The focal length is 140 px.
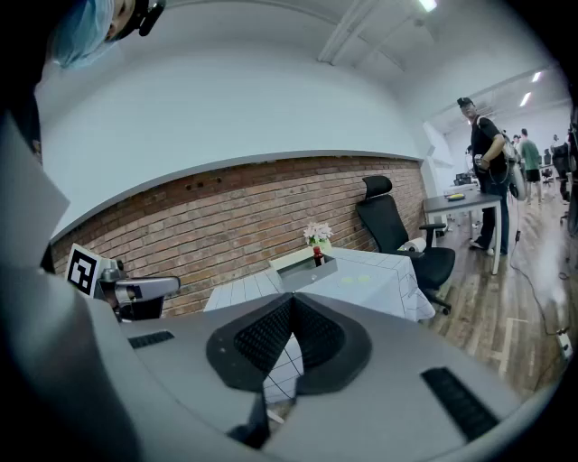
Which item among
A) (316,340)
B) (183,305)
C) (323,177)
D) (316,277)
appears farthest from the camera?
(323,177)

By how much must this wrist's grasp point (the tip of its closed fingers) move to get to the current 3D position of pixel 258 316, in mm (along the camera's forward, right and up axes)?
(-38, -11, 3)

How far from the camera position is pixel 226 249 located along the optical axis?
781 millimetres

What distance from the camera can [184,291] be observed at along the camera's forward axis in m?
0.678

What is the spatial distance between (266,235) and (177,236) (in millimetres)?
559

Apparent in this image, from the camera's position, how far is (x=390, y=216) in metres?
1.073

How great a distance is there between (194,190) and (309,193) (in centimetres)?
77.3

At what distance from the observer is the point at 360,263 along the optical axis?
0.552 metres

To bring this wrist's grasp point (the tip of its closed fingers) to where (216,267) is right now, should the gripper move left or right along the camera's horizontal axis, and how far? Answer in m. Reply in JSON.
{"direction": "left", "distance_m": 0.445}

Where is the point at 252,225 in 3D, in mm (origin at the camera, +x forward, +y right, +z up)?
(839, -240, 24)

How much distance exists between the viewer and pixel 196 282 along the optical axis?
2.324ft

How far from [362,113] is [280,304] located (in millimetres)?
1802

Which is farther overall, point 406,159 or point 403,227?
point 406,159

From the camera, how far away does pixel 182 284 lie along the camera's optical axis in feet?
2.225

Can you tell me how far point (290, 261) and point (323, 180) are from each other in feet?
2.312

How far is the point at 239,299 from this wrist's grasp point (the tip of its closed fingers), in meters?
0.543

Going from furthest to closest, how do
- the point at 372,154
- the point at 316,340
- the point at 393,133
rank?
the point at 393,133, the point at 372,154, the point at 316,340

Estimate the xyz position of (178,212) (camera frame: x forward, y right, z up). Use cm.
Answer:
(69.1, -68.2, 10.0)

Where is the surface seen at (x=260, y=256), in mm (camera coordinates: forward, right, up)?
(847, -191, -177)

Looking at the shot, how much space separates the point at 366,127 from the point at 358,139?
265 millimetres

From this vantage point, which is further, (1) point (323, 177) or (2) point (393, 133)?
(2) point (393, 133)

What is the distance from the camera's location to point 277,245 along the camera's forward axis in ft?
2.912

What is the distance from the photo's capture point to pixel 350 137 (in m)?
0.986

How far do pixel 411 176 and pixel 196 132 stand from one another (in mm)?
2568

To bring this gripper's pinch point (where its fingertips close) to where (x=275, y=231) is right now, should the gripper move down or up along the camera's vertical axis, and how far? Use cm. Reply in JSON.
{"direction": "up", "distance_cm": 3.7}

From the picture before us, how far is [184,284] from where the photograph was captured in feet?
2.238

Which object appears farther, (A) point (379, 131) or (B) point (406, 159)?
(B) point (406, 159)
